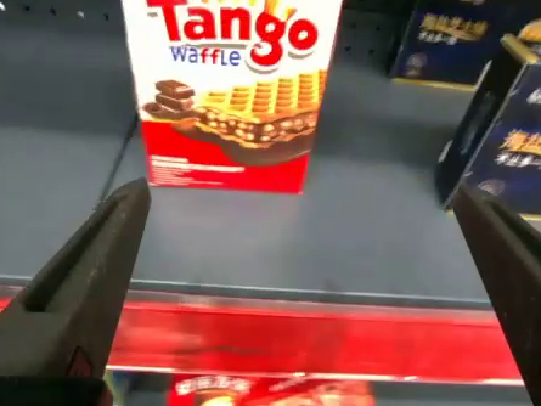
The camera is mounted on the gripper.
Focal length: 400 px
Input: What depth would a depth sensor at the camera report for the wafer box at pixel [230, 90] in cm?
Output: 21.1 cm
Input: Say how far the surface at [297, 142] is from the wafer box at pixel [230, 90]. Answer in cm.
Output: 5.2 cm
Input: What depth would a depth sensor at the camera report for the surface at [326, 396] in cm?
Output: 46.7 cm
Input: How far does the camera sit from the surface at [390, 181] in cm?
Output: 28.8 cm
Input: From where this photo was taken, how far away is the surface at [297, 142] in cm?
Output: 23.8 cm
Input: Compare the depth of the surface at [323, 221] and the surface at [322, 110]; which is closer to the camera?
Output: the surface at [323, 221]
